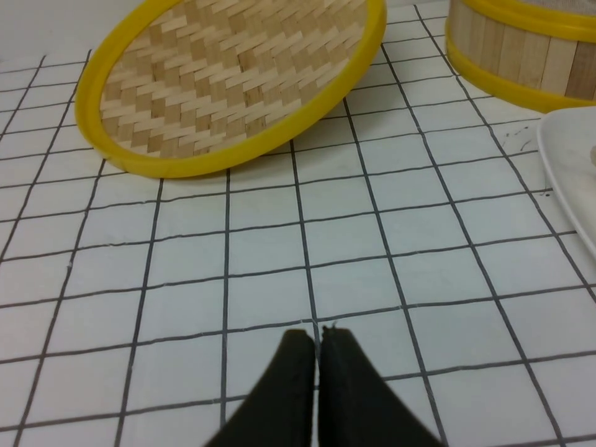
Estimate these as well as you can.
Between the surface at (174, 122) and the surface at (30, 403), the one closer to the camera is the surface at (30, 403).
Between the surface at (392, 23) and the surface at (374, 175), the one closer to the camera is the surface at (374, 175).
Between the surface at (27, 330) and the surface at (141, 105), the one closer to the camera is the surface at (27, 330).
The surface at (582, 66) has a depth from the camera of thirty-six centimetres.
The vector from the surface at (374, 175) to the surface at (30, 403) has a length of twenty-three centimetres.
